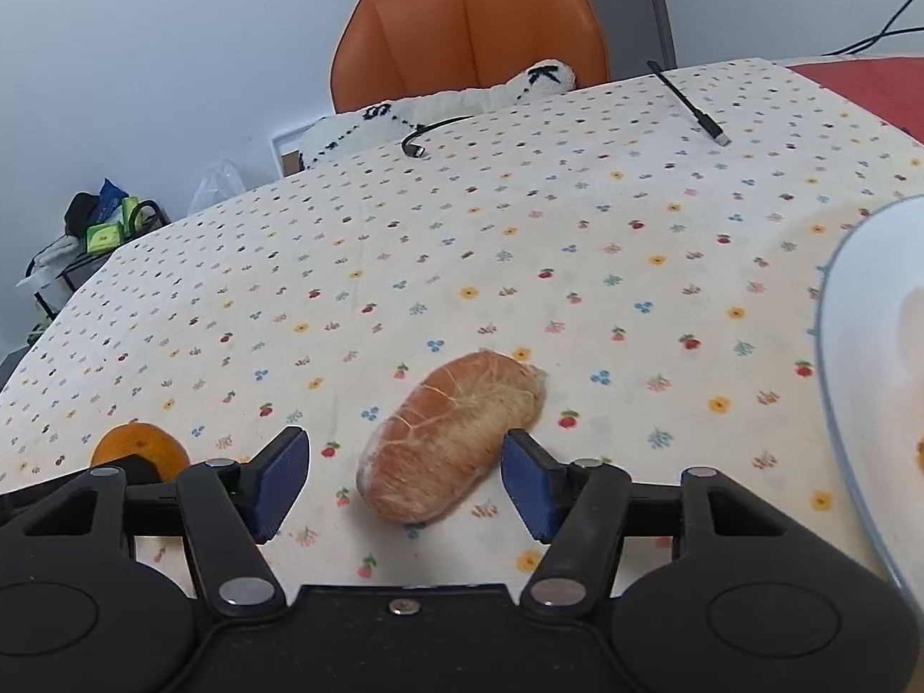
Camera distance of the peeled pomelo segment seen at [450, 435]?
Approximately 162 mm.

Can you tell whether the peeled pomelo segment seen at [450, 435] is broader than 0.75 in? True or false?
true

